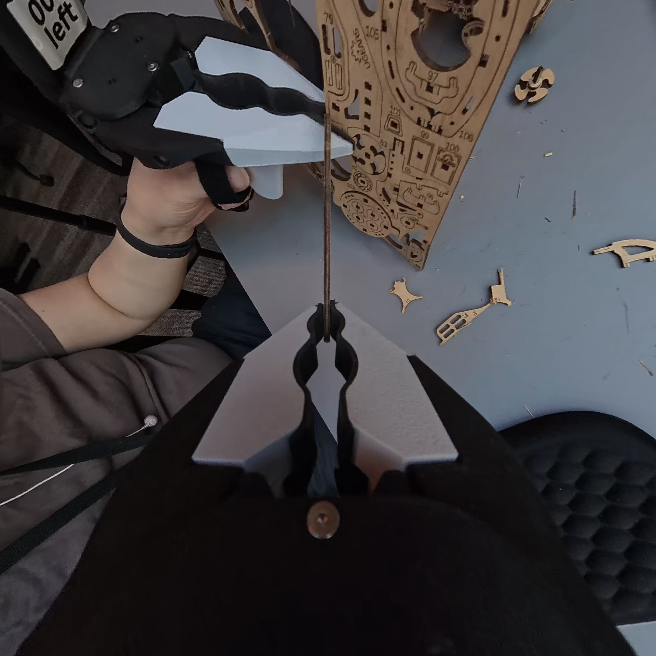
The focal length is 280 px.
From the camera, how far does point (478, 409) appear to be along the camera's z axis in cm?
21.6

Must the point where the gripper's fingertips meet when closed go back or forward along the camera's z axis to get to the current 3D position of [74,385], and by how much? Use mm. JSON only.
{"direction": "forward", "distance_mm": 147}

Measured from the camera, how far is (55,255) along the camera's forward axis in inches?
70.15

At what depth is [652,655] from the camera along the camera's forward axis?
0.593 ft

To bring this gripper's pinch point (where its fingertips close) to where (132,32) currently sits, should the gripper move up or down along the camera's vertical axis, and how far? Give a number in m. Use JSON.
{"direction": "up", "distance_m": 0.150}

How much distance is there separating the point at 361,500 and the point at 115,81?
0.737 ft

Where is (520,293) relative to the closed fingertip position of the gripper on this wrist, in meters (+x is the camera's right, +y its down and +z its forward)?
(0.142, -0.012, 0.048)

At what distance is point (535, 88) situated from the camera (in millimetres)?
185

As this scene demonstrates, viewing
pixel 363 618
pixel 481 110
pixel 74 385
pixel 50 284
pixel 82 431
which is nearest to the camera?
pixel 363 618

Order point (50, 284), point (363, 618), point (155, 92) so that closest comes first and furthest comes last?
point (363, 618) < point (155, 92) < point (50, 284)

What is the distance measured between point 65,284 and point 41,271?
224.6 cm

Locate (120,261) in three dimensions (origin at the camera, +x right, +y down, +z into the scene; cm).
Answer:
(-22.3, -7.2, 29.7)

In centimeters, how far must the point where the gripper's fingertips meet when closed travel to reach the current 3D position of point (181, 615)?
12.7

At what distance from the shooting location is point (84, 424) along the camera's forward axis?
0.934 ft

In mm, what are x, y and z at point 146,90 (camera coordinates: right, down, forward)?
(-95, -124, 144)

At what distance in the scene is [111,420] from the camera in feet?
0.98

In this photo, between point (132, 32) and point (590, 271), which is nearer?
point (132, 32)

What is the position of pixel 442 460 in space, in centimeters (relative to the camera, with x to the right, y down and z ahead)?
(2.7, 3.1, 6.4)

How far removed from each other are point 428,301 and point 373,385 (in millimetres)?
163

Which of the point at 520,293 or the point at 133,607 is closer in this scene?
the point at 133,607

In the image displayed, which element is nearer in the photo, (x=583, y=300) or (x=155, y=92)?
(x=155, y=92)

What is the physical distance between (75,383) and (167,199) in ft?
0.82

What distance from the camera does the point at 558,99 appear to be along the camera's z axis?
18.6 centimetres

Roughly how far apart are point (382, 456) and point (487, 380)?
18.3 centimetres

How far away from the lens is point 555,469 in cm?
18.2

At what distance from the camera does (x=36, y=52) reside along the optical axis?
5.40 inches

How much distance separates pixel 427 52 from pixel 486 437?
0.29 m
